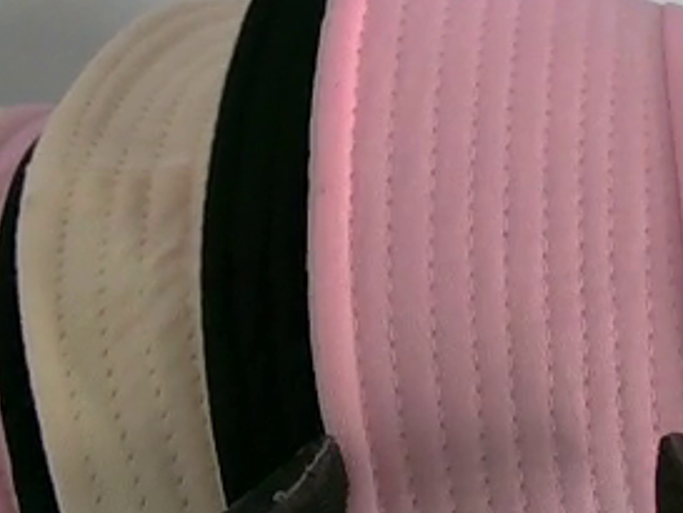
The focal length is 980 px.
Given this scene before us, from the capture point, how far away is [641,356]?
15.3 cm

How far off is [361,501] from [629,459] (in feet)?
0.144

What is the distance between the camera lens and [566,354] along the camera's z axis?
0.515 feet

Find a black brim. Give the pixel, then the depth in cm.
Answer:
(263,181), 16.0 cm

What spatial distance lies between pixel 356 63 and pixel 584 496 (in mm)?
80

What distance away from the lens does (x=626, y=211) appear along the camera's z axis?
0.157 m

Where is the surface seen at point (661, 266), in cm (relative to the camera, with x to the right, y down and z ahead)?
(5.3, 0.2, 15.6)

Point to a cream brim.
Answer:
[126,306]

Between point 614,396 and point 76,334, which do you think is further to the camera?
point 76,334

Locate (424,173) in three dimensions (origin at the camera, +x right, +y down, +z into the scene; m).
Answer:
(0.013, -0.013, 0.159)

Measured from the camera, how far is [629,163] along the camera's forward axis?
16.0 cm

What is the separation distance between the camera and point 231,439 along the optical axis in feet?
0.504

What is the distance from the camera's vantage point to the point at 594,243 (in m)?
0.158

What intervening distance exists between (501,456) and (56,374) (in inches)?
3.28

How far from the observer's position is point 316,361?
15.0cm

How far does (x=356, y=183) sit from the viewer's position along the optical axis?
15.6 centimetres

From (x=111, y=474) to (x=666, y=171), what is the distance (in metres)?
0.111
